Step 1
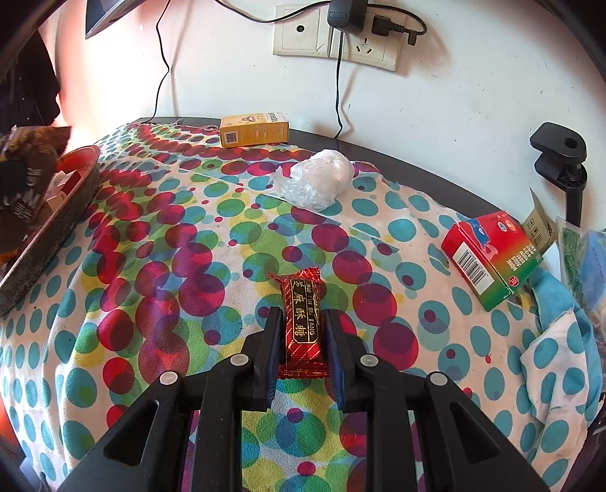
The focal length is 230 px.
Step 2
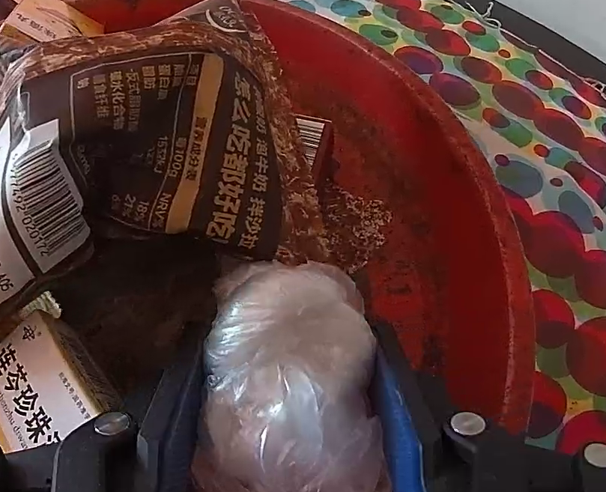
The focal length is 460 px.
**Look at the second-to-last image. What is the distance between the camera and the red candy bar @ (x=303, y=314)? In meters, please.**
Its depth is about 0.111 m.

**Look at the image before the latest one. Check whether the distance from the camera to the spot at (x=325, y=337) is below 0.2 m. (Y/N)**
Y

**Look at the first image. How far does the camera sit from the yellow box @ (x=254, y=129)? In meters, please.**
0.250 m or so.

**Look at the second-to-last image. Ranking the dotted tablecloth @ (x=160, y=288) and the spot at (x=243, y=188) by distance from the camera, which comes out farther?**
I think the spot at (x=243, y=188).

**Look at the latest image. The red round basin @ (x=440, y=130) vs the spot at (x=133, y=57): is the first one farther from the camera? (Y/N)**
Y

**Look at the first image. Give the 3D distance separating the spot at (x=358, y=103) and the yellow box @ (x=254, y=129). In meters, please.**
0.139 m or so.

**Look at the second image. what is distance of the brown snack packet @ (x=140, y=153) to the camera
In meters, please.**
Around 0.112 m.

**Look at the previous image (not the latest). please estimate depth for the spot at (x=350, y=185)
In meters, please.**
About 0.216 m from the camera.

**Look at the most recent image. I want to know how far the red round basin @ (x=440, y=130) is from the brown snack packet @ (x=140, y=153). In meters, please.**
About 0.107 m apart.

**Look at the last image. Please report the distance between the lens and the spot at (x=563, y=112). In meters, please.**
It's 0.235 m away.

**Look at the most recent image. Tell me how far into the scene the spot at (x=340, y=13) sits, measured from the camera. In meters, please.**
That's 0.274 m.

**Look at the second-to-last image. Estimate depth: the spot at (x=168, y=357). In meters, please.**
Estimated at 0.107 m.

